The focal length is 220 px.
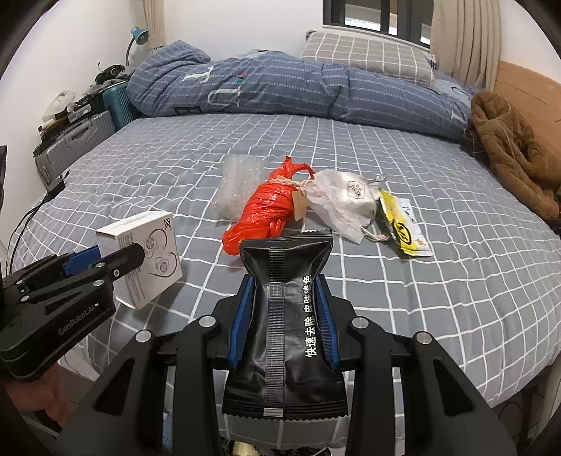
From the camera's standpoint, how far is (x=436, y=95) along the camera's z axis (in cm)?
58.6

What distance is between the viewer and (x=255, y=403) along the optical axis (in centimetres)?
6.1

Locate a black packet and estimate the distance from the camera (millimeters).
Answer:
(284, 309), 106 millimeters

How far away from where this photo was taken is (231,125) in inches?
25.41

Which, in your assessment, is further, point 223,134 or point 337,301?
point 223,134

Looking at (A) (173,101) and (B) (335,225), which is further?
(A) (173,101)

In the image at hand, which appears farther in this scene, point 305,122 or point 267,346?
point 305,122

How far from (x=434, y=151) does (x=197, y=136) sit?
773 mm

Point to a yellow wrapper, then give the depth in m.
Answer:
[403,225], 0.271 m

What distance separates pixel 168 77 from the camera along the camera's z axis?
72.2 cm

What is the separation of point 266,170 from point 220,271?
22.8 centimetres

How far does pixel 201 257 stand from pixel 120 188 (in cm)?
29.9

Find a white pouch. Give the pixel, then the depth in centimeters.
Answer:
[345, 200], 27.9 centimeters

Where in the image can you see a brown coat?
[512,147]

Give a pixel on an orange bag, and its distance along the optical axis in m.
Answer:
[270,214], 0.236 m

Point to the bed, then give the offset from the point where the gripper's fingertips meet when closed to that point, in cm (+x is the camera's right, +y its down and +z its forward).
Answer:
(438, 298), offset (17.9, 4.6, 6.9)

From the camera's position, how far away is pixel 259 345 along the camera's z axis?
8.8 centimetres

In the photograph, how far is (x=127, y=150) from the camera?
0.539m

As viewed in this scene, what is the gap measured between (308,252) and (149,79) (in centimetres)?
113.7

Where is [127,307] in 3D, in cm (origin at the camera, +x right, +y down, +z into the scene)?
(-17.6, 8.8, 18.1)

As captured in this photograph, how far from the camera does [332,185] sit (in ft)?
0.934

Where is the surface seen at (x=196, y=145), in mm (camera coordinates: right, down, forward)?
(-239, -221, 514)

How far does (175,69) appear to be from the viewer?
731mm
